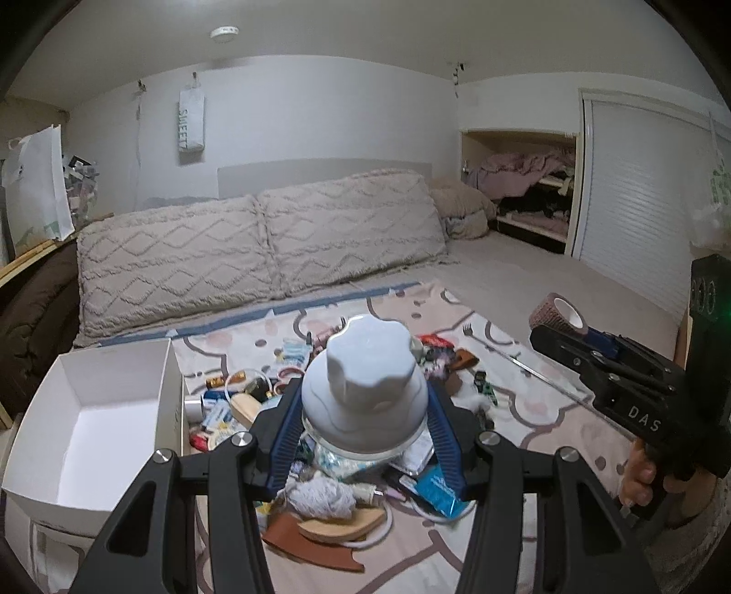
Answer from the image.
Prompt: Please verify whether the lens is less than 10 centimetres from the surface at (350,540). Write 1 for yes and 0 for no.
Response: 0

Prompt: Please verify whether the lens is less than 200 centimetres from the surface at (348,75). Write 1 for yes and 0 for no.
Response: 1

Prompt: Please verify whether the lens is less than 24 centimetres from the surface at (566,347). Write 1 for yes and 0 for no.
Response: 1

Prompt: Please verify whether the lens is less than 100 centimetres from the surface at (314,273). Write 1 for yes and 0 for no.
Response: 1

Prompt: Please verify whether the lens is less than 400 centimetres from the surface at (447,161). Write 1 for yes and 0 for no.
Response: 1

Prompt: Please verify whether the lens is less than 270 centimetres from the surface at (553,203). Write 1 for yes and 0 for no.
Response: 1

